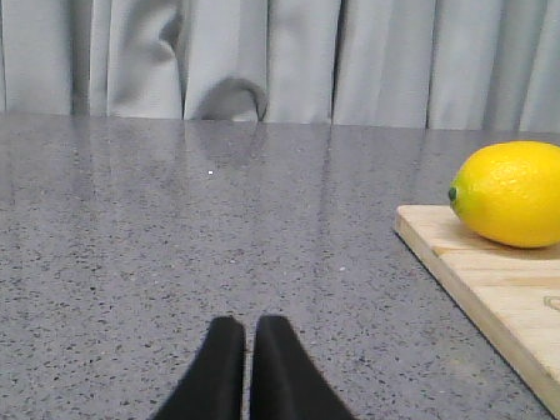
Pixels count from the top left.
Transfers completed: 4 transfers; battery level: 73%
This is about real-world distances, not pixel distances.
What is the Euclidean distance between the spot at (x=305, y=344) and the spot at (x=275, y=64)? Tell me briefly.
Roughly 19.3 inches in a straight line.
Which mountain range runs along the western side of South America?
The Andes run along the western side of South America.
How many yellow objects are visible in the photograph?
One
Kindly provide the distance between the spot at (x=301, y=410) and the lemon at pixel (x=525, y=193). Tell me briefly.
Just about 11.8 inches.
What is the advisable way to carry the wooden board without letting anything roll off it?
Keep it level and steady.
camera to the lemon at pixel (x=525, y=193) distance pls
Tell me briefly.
Looks like 13.8 inches.
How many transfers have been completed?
4 transfers
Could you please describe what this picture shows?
The picture shows a yellow lemon-like object on a light wooden board, resting on a speckled grey surface with a pale curtain behind it and dark gripper fingers in the foreground.
